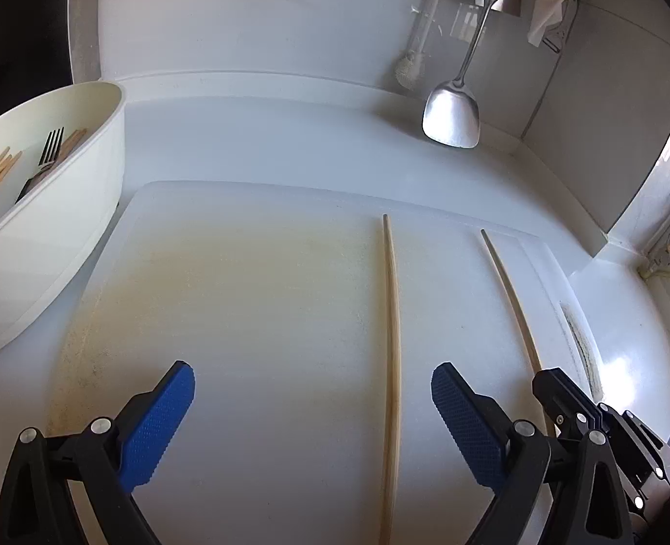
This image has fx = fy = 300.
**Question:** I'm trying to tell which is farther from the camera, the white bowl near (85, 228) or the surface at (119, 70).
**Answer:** The surface at (119, 70)

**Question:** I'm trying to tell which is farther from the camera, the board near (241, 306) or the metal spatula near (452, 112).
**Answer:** The metal spatula

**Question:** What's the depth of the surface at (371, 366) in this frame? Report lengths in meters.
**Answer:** 0.139 meters

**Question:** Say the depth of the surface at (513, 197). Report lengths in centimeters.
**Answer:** 34.5 centimeters

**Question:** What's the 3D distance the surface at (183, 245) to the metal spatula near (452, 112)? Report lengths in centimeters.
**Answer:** 37.2 centimeters

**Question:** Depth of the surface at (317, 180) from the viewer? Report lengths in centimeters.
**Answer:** 24.4 centimeters

